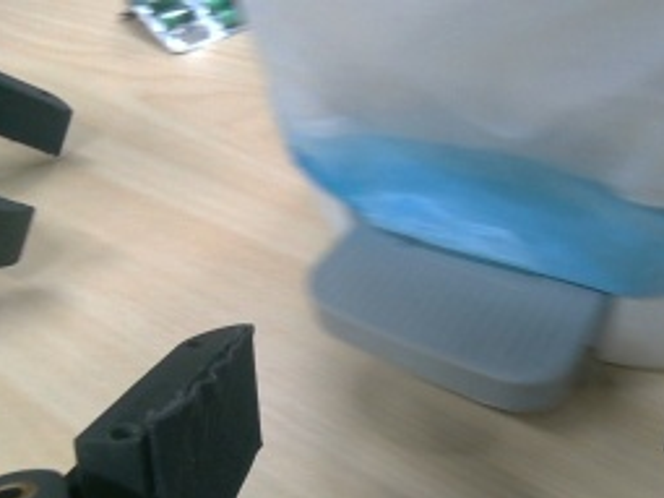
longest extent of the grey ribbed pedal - 6.5 cm
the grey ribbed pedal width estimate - 3.2 cm
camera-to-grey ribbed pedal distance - 12.7 cm
